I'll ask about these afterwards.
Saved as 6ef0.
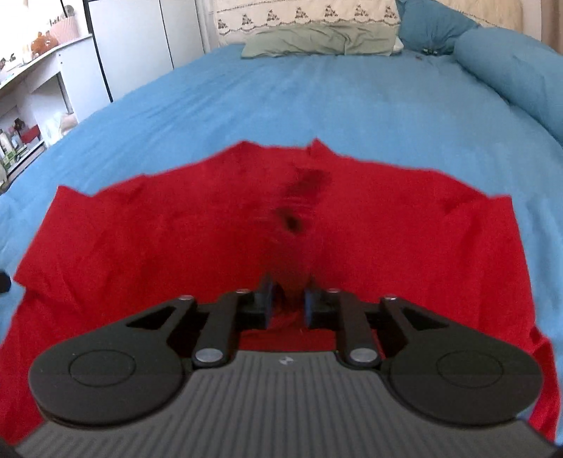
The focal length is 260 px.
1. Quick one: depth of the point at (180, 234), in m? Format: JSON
{"estimate_m": 0.204}
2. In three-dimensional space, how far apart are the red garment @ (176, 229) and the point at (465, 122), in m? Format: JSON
{"estimate_m": 0.418}
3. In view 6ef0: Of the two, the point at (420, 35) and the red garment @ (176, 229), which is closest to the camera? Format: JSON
{"estimate": "red garment @ (176, 229)"}
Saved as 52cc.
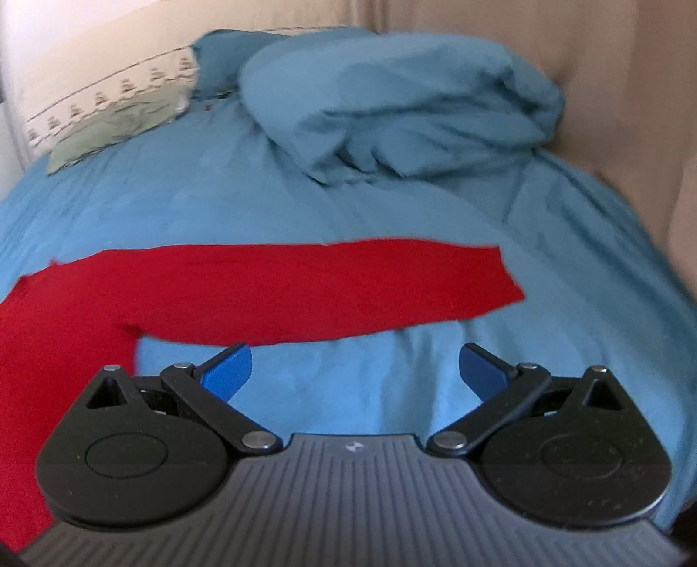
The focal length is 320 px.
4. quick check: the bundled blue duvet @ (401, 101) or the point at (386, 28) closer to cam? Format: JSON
{"estimate": "bundled blue duvet @ (401, 101)"}
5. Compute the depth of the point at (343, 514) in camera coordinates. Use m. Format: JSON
{"estimate_m": 0.040}
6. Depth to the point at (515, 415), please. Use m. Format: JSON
{"estimate_m": 0.065}
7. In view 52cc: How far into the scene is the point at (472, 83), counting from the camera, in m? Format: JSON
{"estimate_m": 0.405}
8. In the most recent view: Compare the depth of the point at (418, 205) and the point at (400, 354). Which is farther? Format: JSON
{"estimate": "point at (418, 205)"}
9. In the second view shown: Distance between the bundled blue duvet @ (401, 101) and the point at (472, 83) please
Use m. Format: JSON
{"estimate_m": 0.125}
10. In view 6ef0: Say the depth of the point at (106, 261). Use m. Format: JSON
{"estimate_m": 0.189}
